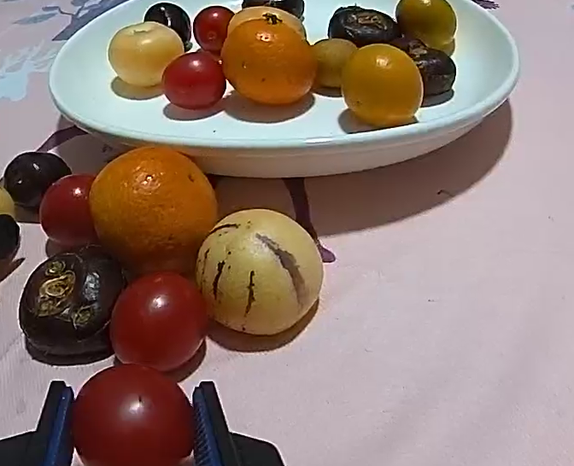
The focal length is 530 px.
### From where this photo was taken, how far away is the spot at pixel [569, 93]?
280mm

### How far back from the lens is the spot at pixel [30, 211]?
221mm

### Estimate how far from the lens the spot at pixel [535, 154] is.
235mm

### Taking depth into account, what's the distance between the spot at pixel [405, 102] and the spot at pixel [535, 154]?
74mm

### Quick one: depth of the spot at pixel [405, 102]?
220mm

